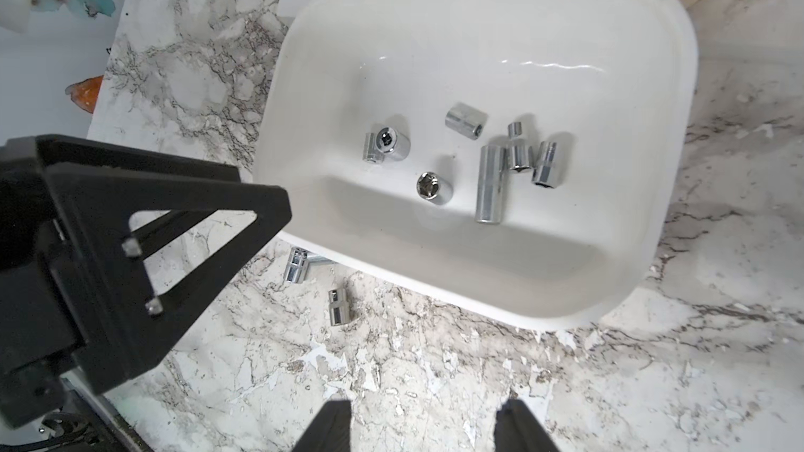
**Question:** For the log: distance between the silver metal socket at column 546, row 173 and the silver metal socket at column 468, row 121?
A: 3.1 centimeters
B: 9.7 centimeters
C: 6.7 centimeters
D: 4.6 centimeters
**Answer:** C

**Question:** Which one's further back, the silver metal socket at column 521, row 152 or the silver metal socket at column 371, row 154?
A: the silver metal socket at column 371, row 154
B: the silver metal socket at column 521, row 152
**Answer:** A

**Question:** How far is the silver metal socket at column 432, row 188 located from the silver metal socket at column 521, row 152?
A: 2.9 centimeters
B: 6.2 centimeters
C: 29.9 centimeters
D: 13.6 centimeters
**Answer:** B

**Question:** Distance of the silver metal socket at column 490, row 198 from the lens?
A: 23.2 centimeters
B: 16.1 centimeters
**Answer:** A

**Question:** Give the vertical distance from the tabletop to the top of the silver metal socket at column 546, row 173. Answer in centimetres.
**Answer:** 1.5 centimeters

